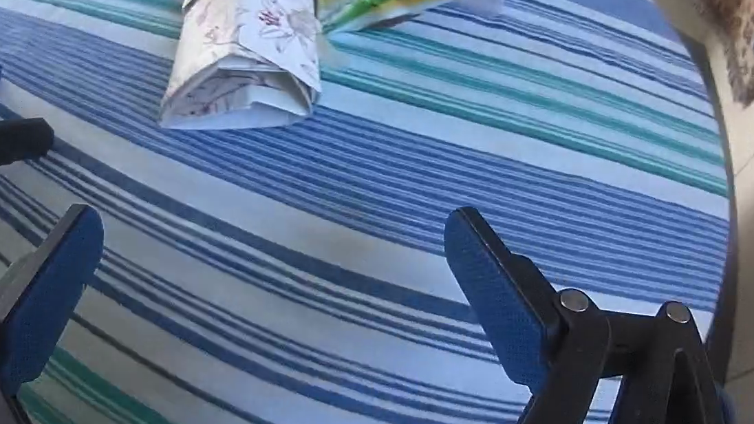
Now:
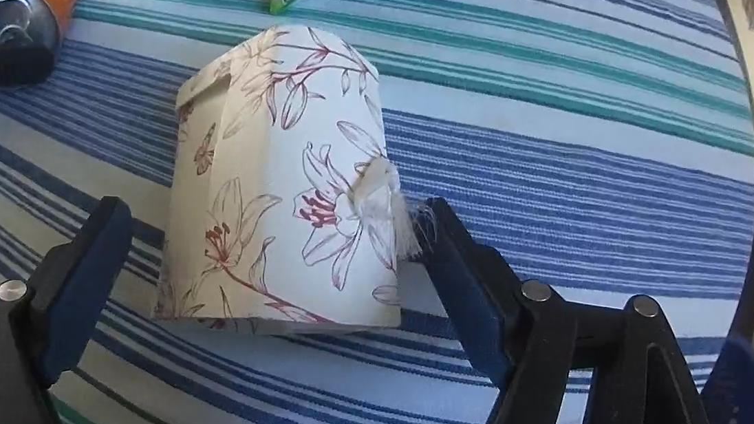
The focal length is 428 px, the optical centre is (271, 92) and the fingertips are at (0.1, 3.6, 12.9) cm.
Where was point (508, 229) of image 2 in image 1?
[516, 237]
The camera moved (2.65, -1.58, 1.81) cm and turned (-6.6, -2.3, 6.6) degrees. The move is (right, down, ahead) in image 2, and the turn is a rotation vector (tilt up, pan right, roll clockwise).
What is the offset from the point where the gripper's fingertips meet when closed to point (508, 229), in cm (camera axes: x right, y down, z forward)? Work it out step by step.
Match in image 1: (516, 237)
Lens distortion: significant, but it mostly cancels in the depth
Without the rotation = (516, 237) rotated by (6.6, 2.3, -6.6) degrees = (544, 157)
Parallax in y = 157 - 229 = -72 px
Pixels from centre = 157 - 92 = 65 px
Depth = (focal length * move down - pixels from centre * move ahead) / parallax = (428 * (-1.58) - 65 * 1.81) / (-72) = (-676.24 - 117.65) / (-72) = -793.89 / (-72) = 11.0 cm
Right of the camera ~ 7.2 cm
Down from the camera ~ 4.1 cm
From the fingertips = (right, down, depth) - fingertips = (7.2, 4.1, 11.0) - (0.1, 3.6, 12.9) = (7.1, 0.5, -1.9) cm
If I closed now, would that point be between the fingertips? no
